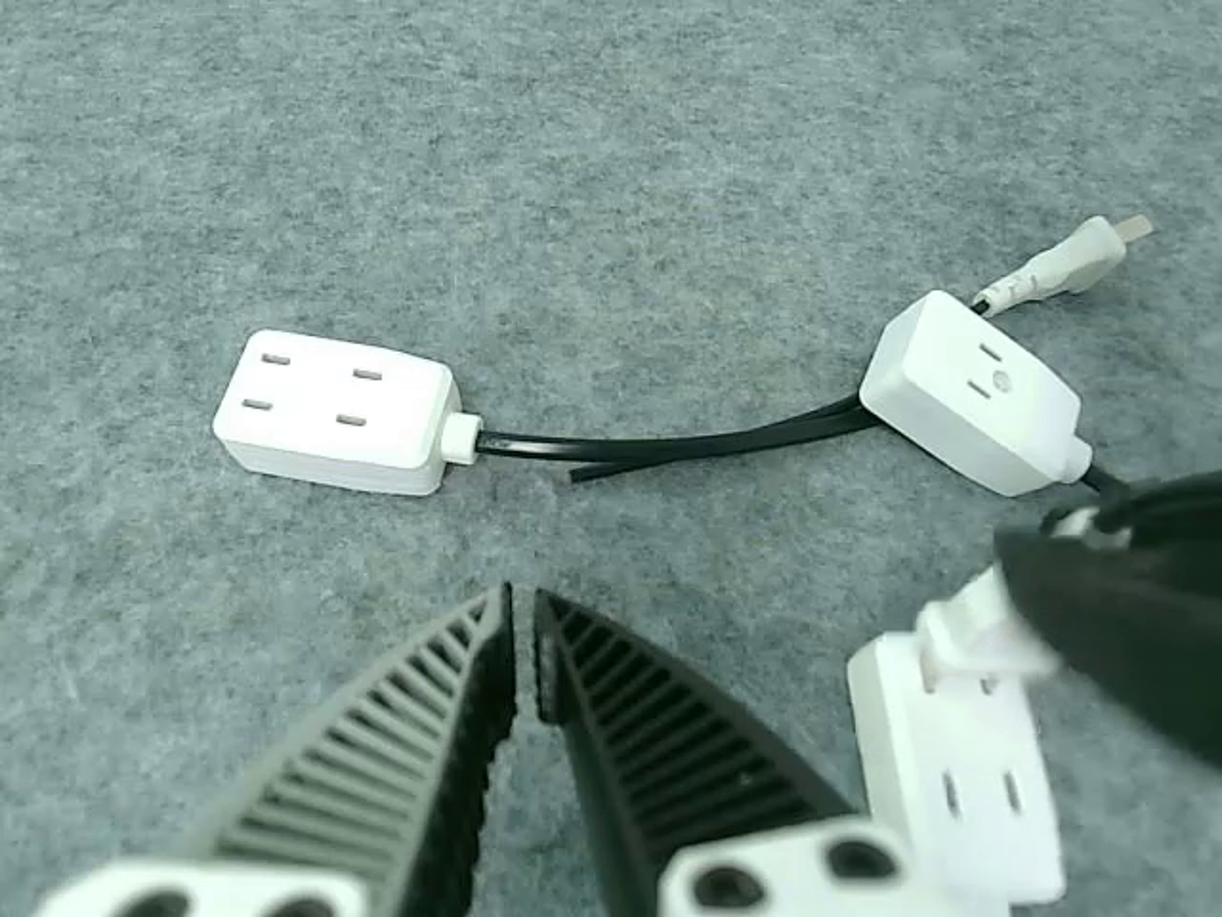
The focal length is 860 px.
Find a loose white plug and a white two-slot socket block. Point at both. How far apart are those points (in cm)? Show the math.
Loose white plug: at (1081, 255), depth ≈ 23.6 cm
White two-slot socket block: at (340, 407), depth ≈ 19.2 cm
Offset across the image ≈ 19.4 cm
Depth offset = 23.6 − 19.2 = 4.4 cm
Distance = √(offset across the image² + depth offset²) = √(19.4² + 4.4²) = 19.9 cm
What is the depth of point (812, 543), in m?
0.207
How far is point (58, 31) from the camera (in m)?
0.283
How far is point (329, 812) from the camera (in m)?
0.082
